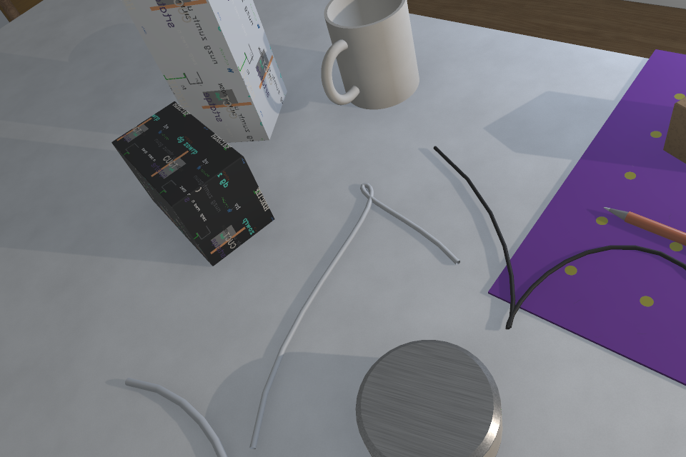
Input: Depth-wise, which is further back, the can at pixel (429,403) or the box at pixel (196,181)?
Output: box
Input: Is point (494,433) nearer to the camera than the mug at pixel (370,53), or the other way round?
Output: point (494,433)
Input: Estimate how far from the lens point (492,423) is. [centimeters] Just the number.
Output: 32.0
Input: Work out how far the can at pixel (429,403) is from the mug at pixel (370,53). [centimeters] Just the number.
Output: 32.3
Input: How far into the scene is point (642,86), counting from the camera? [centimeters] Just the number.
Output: 50.5
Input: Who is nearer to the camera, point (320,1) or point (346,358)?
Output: point (346,358)
